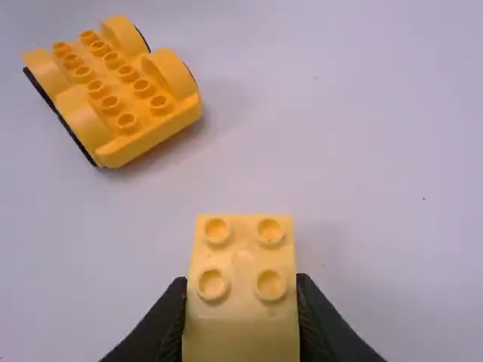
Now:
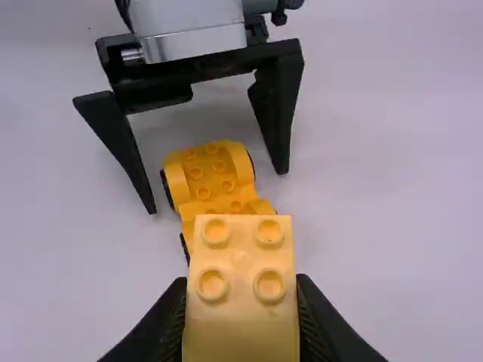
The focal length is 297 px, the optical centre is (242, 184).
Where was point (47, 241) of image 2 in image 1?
out of view
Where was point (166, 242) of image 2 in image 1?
[62, 154]
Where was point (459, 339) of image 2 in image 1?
[448, 126]
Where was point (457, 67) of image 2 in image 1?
out of view
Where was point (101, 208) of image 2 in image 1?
out of view
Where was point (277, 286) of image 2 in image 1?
moved
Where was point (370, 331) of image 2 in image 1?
[343, 153]
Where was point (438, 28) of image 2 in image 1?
out of view
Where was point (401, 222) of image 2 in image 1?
[339, 50]
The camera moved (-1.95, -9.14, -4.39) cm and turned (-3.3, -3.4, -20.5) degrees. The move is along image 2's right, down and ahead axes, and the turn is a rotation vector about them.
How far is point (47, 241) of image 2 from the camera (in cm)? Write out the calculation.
In image 1: out of view, so can't triangulate
Estimated depth: about 19.0 cm
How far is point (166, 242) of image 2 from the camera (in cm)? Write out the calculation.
In image 1: (62, 154)
Lens distortion: small
Without the rotation = (62, 154) rotated by (3.3, 3.4, 20.5) degrees = (107, 81)
Parallax in y = 81 - 242 = -161 px
Pixels from centre = 81 - 184 = -103 px
Depth = (focal length * move down - pixels from centre * move ahead) / parallax = (297 * (-9.14) - (-103) * (-4.39)) / (-161) = (-2714.58 - 452.17) / (-161) = -3166.75 / (-161) = 19.7 cm
